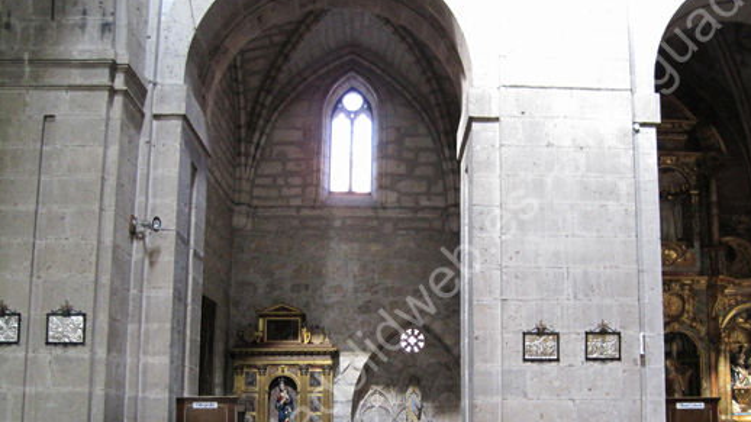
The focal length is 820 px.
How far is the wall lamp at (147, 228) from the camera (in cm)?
904.7
